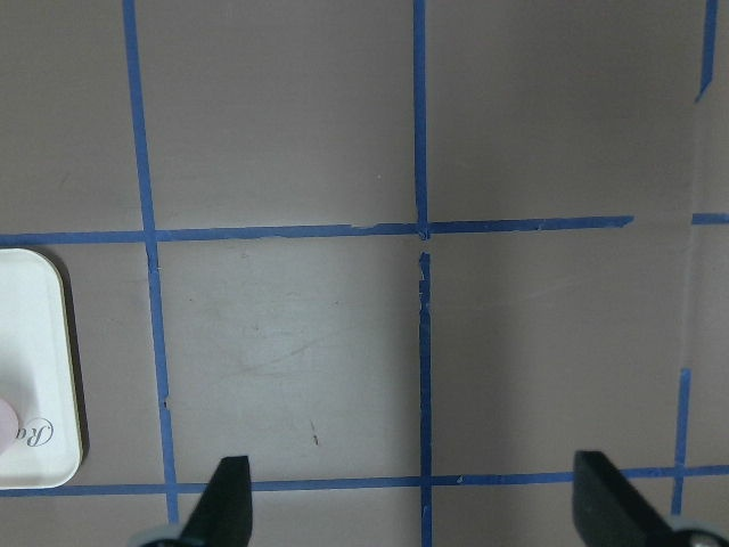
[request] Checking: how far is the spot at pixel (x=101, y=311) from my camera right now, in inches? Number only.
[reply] 19
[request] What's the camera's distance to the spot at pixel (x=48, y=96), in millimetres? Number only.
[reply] 446
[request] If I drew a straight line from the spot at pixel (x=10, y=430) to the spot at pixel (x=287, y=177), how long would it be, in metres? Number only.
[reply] 0.34
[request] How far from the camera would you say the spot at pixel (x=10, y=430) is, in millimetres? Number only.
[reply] 479
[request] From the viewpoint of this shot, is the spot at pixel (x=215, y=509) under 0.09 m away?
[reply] no
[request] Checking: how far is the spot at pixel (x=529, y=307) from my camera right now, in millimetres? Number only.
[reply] 478
